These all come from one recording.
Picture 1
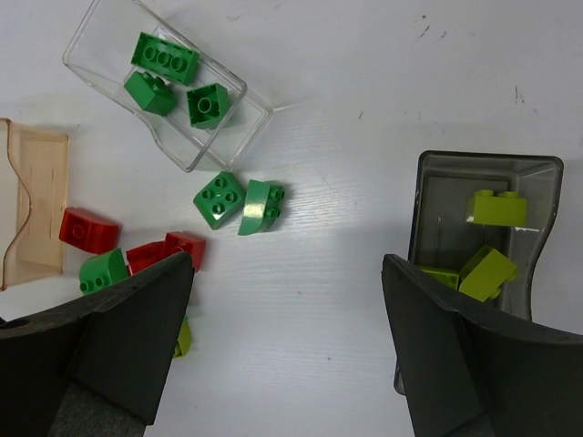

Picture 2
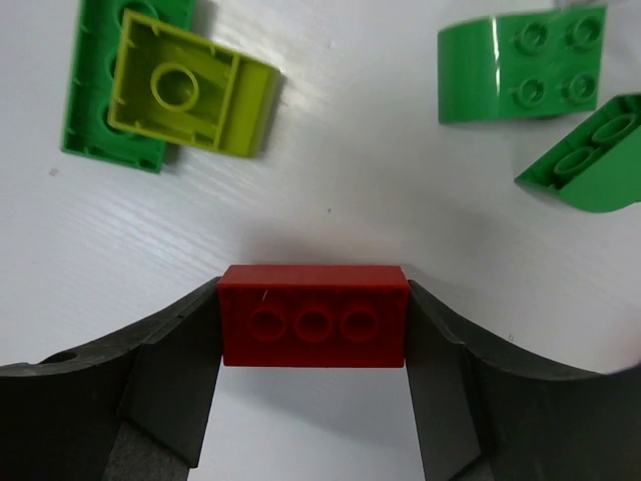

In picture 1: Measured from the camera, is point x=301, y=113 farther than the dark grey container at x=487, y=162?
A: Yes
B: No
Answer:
A
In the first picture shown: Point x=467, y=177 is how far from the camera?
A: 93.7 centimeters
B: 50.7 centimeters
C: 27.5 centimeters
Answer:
C
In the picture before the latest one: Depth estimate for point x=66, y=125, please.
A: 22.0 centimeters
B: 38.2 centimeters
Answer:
B
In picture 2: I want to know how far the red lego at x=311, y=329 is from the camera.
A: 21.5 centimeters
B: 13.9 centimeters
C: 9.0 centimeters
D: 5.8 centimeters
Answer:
B
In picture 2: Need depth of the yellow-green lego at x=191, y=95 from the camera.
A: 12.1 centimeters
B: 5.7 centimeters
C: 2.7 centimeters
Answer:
A
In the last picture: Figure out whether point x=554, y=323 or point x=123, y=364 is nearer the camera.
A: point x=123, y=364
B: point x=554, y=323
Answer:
A
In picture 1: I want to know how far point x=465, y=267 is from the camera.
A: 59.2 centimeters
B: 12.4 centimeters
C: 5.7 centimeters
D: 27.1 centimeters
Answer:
D
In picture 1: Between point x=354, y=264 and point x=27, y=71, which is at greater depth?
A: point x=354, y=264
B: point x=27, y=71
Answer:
B
